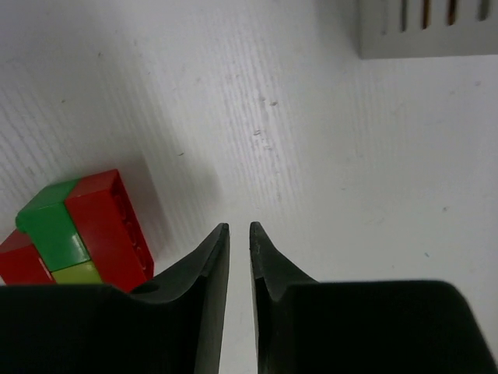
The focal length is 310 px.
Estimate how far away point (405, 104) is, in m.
0.197
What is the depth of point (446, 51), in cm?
12.2
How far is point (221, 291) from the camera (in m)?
0.112
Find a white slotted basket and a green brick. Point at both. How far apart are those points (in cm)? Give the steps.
White slotted basket: pixel (398, 29), depth ≈ 14.2 cm
Green brick: pixel (45, 220), depth ≈ 13.4 cm
Difference across the image ≈ 18.2 cm
Depth difference = 14.2 − 13.4 = 0.8 cm
Distance = √(difference across the image² + depth difference²) = √(18.2² + 0.8²) = 18.2 cm
